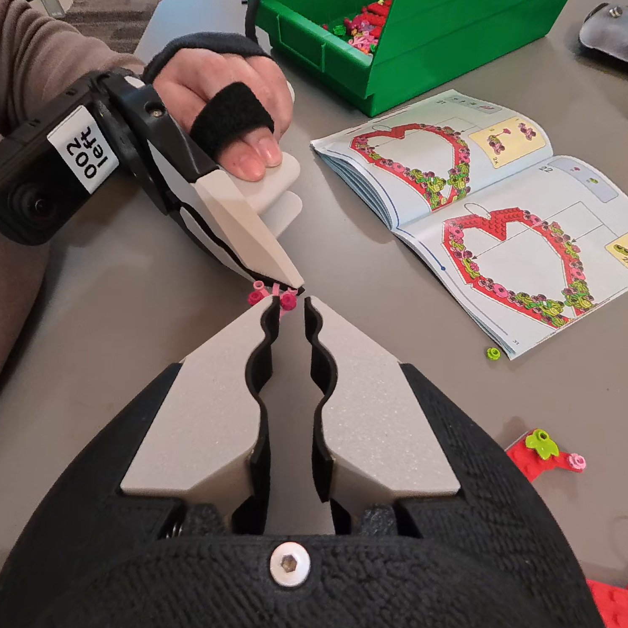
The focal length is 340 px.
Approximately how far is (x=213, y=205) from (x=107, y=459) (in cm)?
11.6

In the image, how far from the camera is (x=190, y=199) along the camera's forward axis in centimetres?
16.6

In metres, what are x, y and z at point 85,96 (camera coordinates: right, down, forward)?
(-0.132, -0.124, 0.192)

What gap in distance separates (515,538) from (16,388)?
26.7 centimetres

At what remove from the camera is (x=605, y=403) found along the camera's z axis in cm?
20.6

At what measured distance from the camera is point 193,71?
16.9 centimetres

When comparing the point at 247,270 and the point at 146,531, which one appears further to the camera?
the point at 247,270

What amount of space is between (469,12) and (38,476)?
0.477 meters

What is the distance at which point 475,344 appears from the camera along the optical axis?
0.224 meters

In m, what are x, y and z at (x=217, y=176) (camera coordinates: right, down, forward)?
(-0.044, -0.061, 0.153)

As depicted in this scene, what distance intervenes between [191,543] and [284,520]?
0.140 m

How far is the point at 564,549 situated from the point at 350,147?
0.303 m

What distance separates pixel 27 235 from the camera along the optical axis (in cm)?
18.5

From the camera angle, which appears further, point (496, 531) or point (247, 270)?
point (247, 270)

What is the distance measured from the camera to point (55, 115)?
18.3 cm

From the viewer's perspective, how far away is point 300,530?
0.551 ft

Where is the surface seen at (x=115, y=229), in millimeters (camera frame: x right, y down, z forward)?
(-164, -69, 272)

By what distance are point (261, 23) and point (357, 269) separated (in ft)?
1.081

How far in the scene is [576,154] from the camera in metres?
0.320

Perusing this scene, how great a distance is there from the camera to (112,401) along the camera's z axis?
0.199 meters
